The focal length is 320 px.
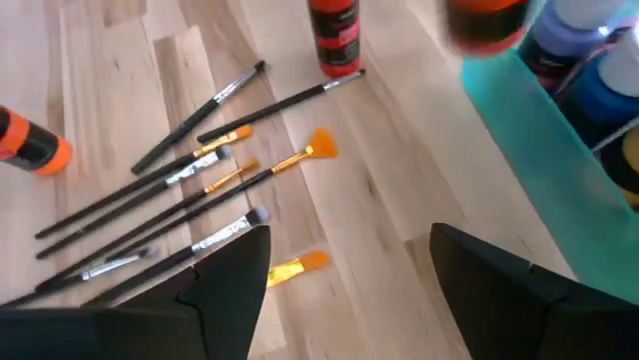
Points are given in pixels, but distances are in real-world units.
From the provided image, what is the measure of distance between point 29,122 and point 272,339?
0.753 feet

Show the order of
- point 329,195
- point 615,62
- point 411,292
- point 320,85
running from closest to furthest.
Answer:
point 615,62, point 411,292, point 329,195, point 320,85

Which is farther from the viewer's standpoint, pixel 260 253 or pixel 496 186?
pixel 496 186

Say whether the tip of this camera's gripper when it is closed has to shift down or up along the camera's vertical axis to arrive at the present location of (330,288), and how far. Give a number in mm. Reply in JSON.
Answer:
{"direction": "down", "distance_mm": 48}

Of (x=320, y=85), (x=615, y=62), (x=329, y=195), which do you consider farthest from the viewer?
(x=320, y=85)

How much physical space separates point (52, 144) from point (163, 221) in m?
0.11

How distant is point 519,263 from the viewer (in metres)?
0.07

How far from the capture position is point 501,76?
0.18m

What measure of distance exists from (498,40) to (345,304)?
0.16 metres

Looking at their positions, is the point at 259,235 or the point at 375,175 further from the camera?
the point at 375,175

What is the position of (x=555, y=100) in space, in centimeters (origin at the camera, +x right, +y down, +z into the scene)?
(12.3, -4.3, 17.1)

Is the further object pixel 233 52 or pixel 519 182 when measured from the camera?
pixel 233 52

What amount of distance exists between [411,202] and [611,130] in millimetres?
107

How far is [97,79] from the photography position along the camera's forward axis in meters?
0.28

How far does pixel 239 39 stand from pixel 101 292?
223 millimetres

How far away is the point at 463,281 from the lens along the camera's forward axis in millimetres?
85

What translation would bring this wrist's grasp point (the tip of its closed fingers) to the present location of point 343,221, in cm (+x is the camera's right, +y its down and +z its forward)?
(0.1, 0.9, 10.5)

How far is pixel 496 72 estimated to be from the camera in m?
0.19

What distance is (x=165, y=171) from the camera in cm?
24.0

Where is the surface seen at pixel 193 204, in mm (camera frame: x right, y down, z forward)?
(-95, 17, 231)

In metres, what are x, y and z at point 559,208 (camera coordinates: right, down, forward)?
(0.129, 0.016, 0.177)

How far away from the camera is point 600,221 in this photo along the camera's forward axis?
0.493ft

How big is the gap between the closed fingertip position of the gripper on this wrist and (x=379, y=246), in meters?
0.10

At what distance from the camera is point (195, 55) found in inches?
11.10

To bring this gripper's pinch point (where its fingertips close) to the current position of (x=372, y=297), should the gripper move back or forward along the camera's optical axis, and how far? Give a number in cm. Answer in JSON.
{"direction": "forward", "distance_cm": 8.6}

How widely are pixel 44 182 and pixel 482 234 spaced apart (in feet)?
1.07

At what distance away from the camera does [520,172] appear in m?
0.20
